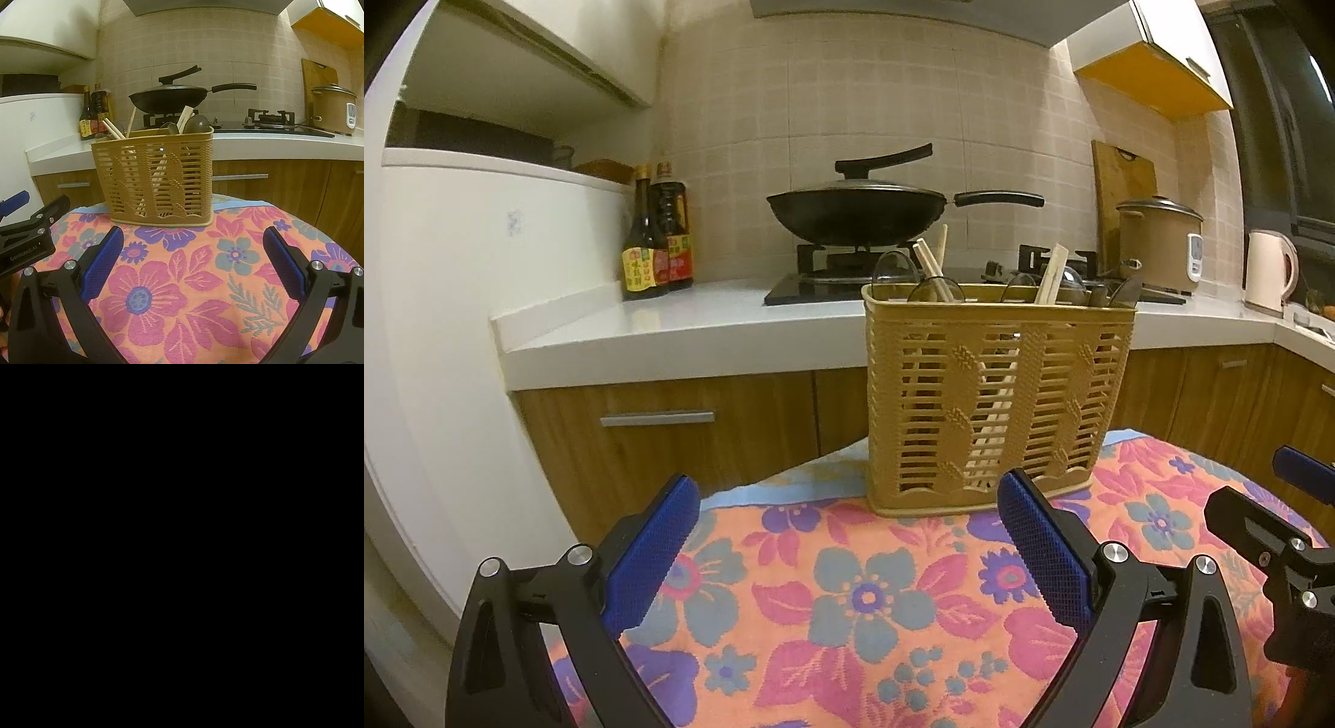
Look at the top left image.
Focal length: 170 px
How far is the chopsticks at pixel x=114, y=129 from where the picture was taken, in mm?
about 243 millimetres
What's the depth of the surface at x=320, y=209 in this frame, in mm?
about 424 millimetres
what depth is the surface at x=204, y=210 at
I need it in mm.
about 257 millimetres
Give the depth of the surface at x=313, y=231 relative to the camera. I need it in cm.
about 20.8 centimetres
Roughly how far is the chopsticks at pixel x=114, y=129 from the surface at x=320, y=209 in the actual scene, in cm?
about 61.4 centimetres
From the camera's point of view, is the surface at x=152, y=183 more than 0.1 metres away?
yes
